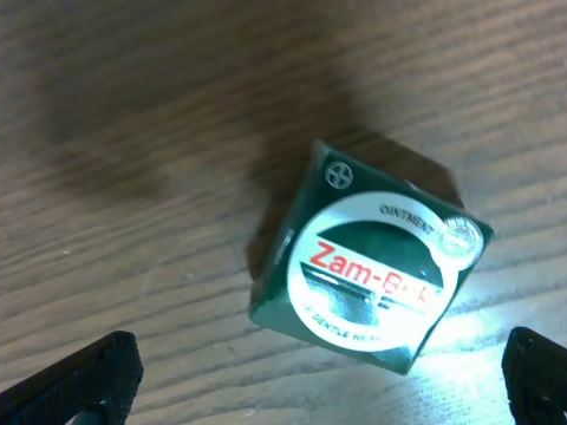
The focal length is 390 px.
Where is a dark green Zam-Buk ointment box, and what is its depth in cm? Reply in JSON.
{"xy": [378, 247], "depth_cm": 12.2}
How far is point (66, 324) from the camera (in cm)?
15.7
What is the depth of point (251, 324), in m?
0.160
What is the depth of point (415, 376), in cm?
16.9
